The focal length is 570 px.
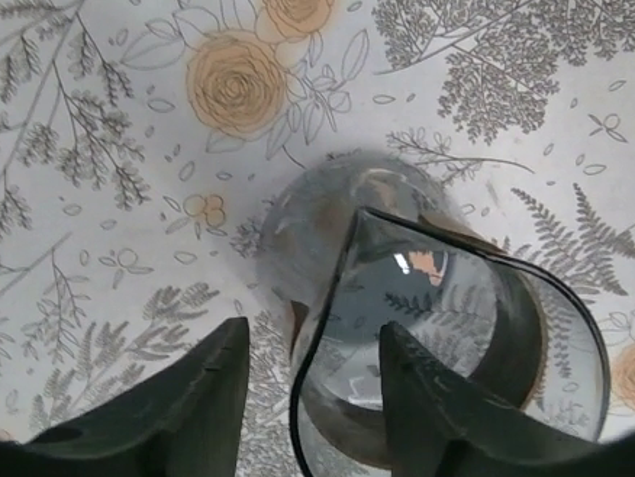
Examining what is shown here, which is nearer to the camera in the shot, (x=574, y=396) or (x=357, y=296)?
(x=574, y=396)

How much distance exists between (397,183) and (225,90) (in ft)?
0.262

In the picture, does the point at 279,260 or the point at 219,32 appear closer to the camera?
the point at 219,32

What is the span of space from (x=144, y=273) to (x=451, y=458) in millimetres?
197

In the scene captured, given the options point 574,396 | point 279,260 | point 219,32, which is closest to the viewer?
point 574,396

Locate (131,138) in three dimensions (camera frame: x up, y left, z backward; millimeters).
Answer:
(40, 75, -229)

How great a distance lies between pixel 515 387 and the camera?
0.153 meters

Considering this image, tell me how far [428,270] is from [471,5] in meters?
0.110

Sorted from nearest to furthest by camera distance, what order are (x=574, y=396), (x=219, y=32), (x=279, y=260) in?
(x=574, y=396) < (x=219, y=32) < (x=279, y=260)

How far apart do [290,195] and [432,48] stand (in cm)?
8.3

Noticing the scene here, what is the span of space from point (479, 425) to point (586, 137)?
0.202 metres

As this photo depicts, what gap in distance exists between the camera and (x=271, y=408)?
260 mm

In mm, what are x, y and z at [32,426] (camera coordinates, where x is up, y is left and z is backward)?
(-86, 130, -253)

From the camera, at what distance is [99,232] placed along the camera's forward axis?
236mm

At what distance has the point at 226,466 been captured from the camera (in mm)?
109

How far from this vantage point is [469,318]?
259 mm

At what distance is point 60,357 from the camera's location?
0.808ft

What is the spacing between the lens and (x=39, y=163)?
0.228 metres

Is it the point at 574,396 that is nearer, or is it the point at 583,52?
the point at 574,396

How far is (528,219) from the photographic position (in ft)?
0.819

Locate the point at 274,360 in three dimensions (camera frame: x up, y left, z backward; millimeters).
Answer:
(-55, 19, -255)

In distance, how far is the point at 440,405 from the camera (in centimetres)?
8.6

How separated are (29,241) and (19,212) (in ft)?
0.041
